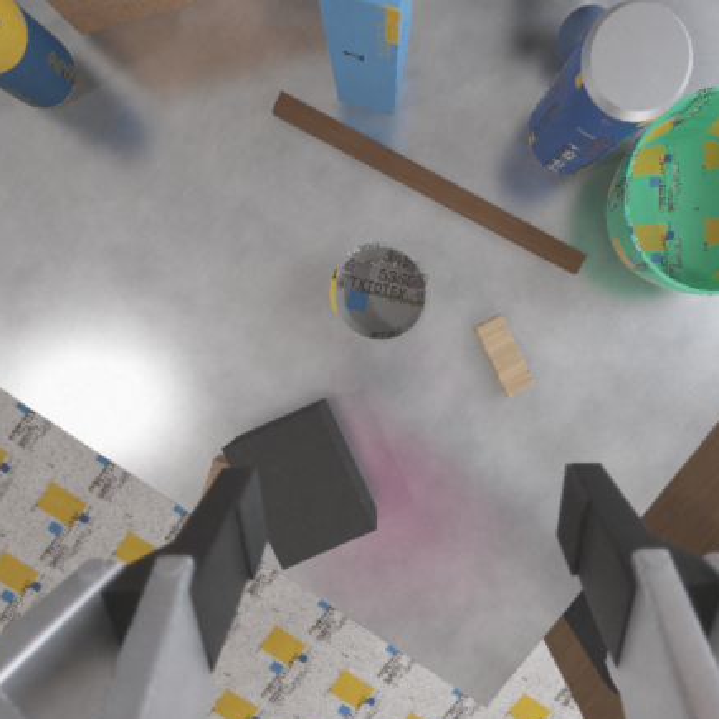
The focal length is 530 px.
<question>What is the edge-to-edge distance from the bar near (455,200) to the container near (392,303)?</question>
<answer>approximately 5.1 cm</answer>
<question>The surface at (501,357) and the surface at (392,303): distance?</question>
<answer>approximately 10.0 cm</answer>
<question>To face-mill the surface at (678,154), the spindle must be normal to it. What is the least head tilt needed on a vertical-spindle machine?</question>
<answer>approximately 0°</answer>
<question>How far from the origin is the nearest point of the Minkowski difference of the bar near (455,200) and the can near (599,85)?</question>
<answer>approximately 4.4 cm</answer>
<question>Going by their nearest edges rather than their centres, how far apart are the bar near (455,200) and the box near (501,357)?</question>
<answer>approximately 5.6 cm</answer>
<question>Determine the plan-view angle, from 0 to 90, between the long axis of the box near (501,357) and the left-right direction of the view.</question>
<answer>approximately 63°</answer>
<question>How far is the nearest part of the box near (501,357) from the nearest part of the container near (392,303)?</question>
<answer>approximately 4.5 cm</answer>
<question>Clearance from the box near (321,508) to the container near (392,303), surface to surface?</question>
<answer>approximately 5.8 cm</answer>
